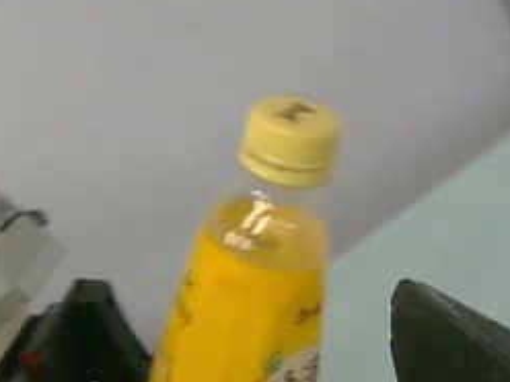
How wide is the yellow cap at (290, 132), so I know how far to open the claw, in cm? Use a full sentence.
To grasp the yellow cap at (290, 132), the gripper must open about 2.9 cm.
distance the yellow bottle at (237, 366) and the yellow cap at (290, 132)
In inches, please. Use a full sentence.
A string stretched from the yellow bottle at (237, 366) to the yellow cap at (290, 132) would measure 3.4 in.
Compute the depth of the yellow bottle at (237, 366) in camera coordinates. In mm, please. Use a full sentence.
The estimated depth of the yellow bottle at (237, 366) from the camera is 284 mm.
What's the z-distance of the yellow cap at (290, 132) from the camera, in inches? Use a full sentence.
From where the picture was taken, the yellow cap at (290, 132) is about 10.0 in away.
